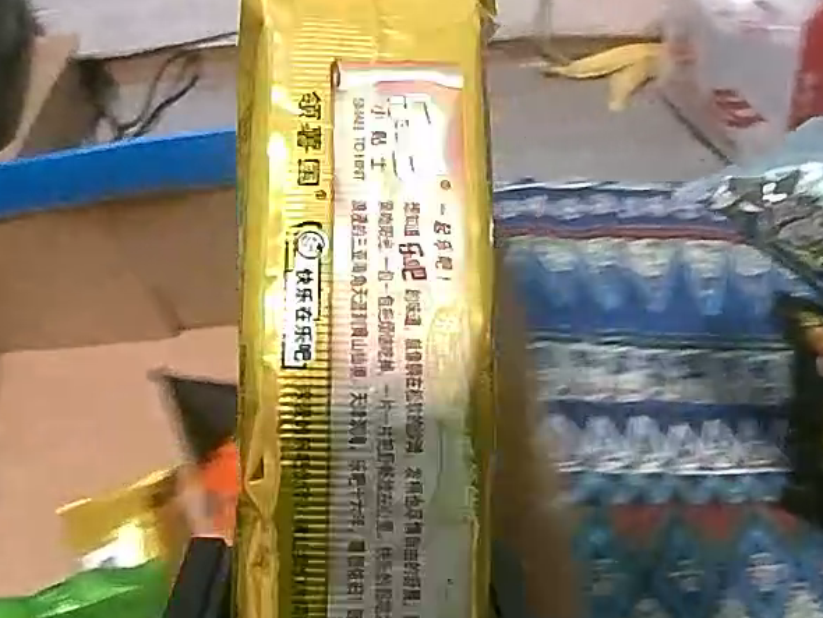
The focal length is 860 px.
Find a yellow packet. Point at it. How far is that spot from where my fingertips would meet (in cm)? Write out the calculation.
Where the fingertips would meet: pixel (339, 564), depth ≈ 13.1 cm
Yellow packet: pixel (366, 7), depth ≈ 10.7 cm
Ahead = object depth − fingertip depth = 10.7 − 13.1 = -2.4 cm
Right of the fingertips ≈ 0.4 cm
Down from the fingertips ≈ -7.9 cm
Distance = √(ahead² + right² + down²) = √((-2.4)² + 0.4² + (-7.9)²) = 8.3 cm
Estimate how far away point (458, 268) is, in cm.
10.1
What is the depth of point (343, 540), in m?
0.094
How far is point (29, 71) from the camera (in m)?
0.877
